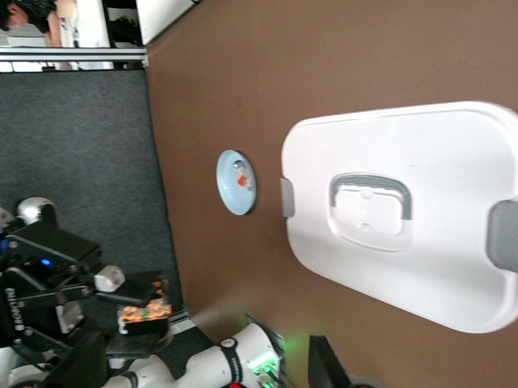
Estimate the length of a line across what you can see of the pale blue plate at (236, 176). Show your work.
Actual size ≈ 18.0 cm
Opposite edges: (233, 151), (239, 214)
Size in pixels = √((239 − 233)² + (214 − 151)²) = 63 px
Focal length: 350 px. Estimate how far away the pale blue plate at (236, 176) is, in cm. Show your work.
Distance = focal length × actual size / size in pixels = 350 × 18.0 / 63 = 100.0 cm
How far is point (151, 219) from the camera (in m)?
1.590
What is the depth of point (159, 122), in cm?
141.9
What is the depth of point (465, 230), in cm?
33.9
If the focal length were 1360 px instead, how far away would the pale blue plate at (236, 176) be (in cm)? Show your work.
Distance = focal length × actual size / size in pixels = 1360 × 18.0 / 63 = 388.6 cm
